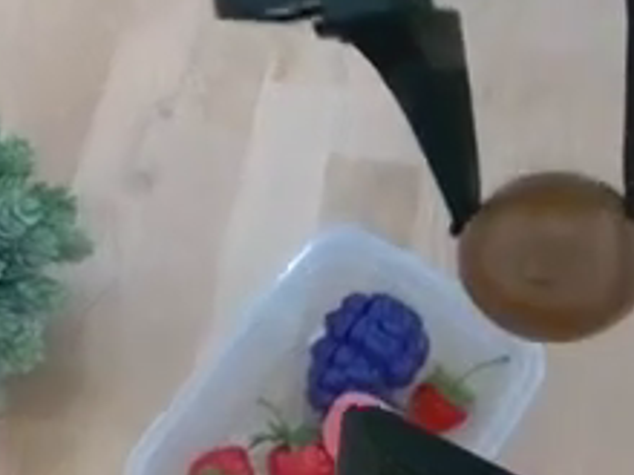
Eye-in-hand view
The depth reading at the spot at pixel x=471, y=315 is 45cm.
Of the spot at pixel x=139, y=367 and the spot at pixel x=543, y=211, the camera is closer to the spot at pixel x=543, y=211.
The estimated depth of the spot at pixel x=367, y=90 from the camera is 57cm.
